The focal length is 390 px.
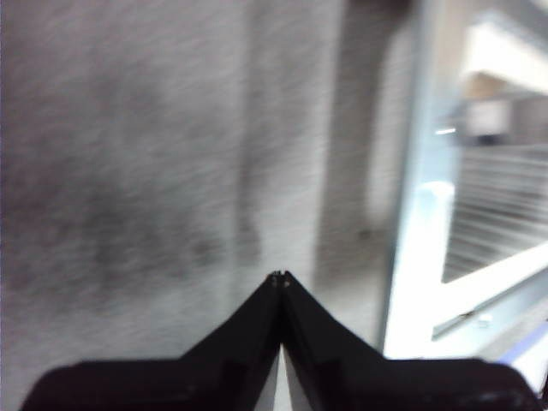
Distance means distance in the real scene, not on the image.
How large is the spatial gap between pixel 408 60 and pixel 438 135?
73 millimetres

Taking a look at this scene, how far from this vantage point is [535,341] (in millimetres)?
477

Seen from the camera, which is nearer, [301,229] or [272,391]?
[272,391]

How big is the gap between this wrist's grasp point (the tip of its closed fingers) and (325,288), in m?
0.067

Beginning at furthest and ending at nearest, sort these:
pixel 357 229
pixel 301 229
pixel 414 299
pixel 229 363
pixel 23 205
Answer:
1. pixel 357 229
2. pixel 301 229
3. pixel 414 299
4. pixel 23 205
5. pixel 229 363

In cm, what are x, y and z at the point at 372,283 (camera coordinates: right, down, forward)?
(5.0, 4.2, 21.2)

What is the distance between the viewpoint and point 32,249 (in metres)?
0.105

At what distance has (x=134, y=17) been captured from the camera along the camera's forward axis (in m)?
0.111

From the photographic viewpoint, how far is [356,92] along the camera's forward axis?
0.174 meters

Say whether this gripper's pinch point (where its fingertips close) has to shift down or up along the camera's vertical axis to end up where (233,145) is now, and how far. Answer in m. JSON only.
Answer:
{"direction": "up", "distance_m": 0.051}

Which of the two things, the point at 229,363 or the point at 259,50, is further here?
the point at 259,50

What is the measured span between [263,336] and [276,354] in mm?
25

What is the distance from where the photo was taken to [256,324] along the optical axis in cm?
9.3

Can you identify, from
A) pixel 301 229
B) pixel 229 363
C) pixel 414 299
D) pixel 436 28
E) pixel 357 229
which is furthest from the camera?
pixel 357 229

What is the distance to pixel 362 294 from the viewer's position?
0.682ft

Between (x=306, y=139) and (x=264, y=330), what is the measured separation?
90mm

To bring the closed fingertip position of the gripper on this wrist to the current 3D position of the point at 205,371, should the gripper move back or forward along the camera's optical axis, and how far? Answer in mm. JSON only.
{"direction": "back", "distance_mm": 68}

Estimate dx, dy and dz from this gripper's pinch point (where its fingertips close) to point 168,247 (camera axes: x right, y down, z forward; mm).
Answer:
(-38, -16, 7)

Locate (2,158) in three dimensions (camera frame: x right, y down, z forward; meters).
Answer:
(-0.069, -0.012, 0.097)

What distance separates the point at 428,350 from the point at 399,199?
0.070m

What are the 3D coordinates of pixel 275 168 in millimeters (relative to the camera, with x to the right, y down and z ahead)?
(-2, -15, 152)

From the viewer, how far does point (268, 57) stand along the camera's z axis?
141 mm

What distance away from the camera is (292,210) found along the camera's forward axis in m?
0.161

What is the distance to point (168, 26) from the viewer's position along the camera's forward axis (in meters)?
0.117

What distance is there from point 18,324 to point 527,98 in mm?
205

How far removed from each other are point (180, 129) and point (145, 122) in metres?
0.011

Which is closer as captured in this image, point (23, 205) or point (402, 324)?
point (23, 205)
